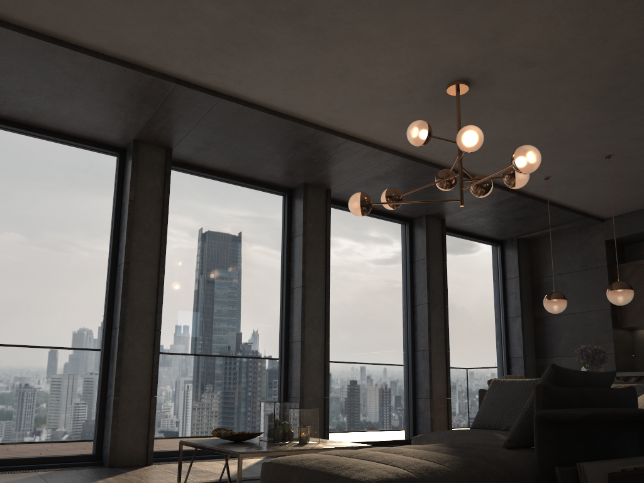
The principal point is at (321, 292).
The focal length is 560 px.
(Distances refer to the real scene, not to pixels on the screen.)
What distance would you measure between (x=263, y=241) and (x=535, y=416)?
434cm

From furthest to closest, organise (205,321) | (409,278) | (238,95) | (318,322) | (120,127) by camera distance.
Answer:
(409,278), (318,322), (205,321), (120,127), (238,95)

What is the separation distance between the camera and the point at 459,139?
12.8 ft

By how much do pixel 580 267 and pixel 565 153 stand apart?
276 centimetres

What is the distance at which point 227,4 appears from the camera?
3.52 m

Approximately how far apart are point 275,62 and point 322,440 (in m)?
2.77

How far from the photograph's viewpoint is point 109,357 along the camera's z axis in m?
5.11

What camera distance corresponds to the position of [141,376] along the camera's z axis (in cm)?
504

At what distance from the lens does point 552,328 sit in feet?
26.7

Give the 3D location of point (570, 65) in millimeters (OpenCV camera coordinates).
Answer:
(1846, -1687, 4121)

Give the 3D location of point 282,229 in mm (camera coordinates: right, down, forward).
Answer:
(-456, -732, 6438)

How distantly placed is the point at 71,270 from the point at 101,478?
1.95m

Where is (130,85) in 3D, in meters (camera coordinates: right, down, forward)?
(-1.50, -1.63, 4.36)

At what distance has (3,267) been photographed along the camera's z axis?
4.78 m

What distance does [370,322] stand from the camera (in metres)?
6.98

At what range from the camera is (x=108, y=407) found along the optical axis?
4.95m

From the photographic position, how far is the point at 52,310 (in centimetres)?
495

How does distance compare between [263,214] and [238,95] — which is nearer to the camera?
[238,95]

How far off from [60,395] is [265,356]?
206cm

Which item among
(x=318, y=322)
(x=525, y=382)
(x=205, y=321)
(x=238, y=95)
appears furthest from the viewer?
(x=318, y=322)

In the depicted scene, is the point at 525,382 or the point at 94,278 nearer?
the point at 525,382

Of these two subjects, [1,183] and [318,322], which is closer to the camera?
[1,183]

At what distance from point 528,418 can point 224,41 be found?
3.14 m
